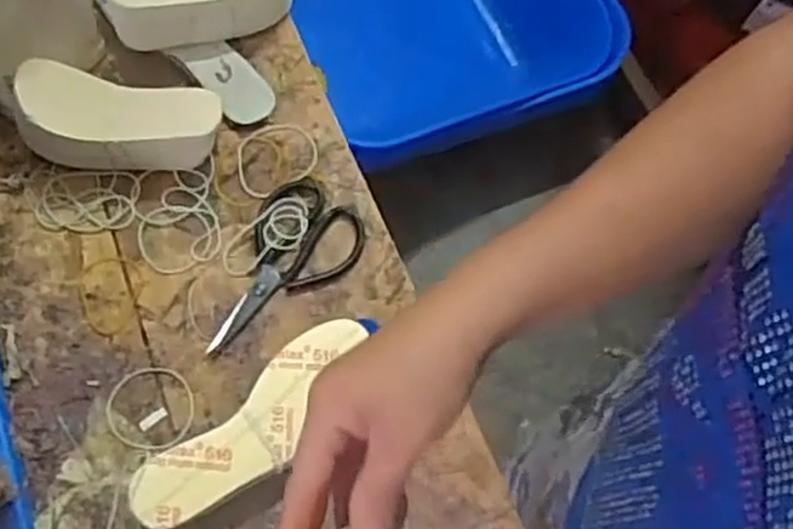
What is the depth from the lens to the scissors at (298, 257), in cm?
71.1
